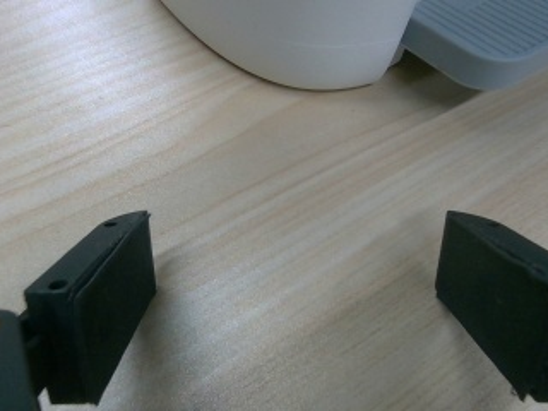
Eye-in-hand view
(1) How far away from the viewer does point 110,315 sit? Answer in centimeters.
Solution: Estimated at 7.1 centimeters.
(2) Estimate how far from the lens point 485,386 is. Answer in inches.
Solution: Roughly 3.9 inches from the viewpoint.
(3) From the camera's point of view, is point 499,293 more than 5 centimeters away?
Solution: Yes.
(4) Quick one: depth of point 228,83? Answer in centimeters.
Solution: About 14.8 centimeters from the camera.
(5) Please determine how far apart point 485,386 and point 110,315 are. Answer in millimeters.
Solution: About 97 millimeters apart.
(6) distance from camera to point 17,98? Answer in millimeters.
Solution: It's about 139 millimeters away.
